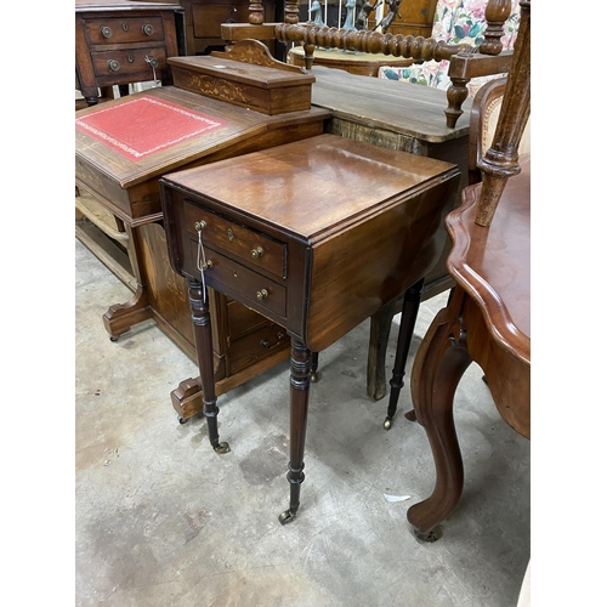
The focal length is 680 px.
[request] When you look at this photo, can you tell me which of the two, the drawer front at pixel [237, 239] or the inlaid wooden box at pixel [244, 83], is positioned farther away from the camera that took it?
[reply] The more distant is the inlaid wooden box.
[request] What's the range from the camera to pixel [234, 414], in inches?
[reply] Pixel [234, 414] sits about 95.9 inches away.
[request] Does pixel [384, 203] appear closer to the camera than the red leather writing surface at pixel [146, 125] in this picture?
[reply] yes
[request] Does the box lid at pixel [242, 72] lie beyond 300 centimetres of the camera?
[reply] no
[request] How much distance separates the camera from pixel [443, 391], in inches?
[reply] About 68.9 inches from the camera.
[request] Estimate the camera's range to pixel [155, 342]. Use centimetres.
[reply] 280.6 centimetres, roughly.
